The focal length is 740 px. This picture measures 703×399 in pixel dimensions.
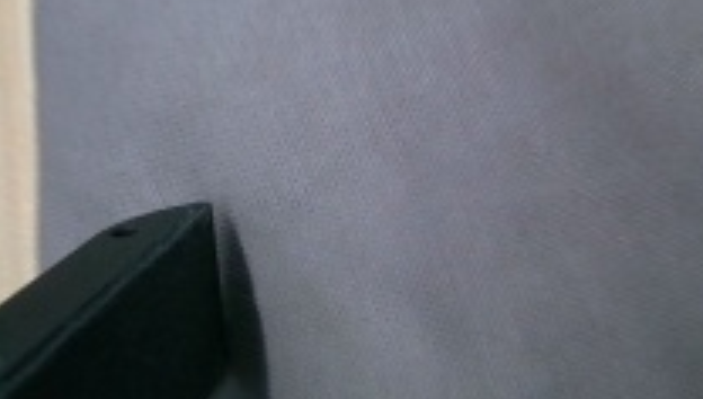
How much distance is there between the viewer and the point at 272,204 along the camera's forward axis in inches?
4.12

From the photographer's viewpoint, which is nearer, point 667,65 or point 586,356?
point 586,356

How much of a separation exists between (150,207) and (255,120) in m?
0.019

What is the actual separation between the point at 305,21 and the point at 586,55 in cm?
4.7

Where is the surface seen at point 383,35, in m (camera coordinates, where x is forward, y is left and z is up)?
(0.121, -0.006, 0.027)

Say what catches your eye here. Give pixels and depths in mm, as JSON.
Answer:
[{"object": "grey cloth", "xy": [593, 76], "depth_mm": 115}]

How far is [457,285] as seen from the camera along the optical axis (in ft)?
0.364

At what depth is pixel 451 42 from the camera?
11.9cm

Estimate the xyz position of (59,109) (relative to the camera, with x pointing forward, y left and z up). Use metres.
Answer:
(0.139, 0.050, 0.016)

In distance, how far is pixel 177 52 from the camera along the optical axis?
13.0cm

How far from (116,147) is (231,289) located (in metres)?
0.030

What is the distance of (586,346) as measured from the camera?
9.4cm

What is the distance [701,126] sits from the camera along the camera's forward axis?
0.108 m

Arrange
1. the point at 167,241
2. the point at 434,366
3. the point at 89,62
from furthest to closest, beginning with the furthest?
the point at 89,62 → the point at 434,366 → the point at 167,241

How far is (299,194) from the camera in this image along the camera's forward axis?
11.0cm

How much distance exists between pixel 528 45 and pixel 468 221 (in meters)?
0.031

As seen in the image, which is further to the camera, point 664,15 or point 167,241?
point 664,15

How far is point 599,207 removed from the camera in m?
0.109
